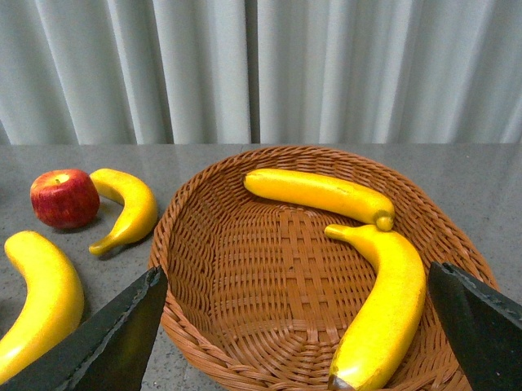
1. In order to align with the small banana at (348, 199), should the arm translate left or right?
Right
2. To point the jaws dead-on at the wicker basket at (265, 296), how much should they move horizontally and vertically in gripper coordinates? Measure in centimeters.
Left by 0.5 cm, down by 14.6 cm
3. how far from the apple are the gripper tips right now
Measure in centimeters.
34.7 cm
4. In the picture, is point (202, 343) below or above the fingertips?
Below
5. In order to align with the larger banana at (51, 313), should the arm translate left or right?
Left
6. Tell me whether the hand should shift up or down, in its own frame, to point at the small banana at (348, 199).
Down
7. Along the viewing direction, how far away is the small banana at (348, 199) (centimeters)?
35.3 cm
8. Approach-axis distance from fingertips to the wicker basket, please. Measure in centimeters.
12.7 cm
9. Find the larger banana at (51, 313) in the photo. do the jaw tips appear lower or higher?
Higher
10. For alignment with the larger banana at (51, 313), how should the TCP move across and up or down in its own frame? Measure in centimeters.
Left by 16.0 cm, down by 11.9 cm
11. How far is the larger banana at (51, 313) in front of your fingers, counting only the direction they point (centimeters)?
8.4 cm
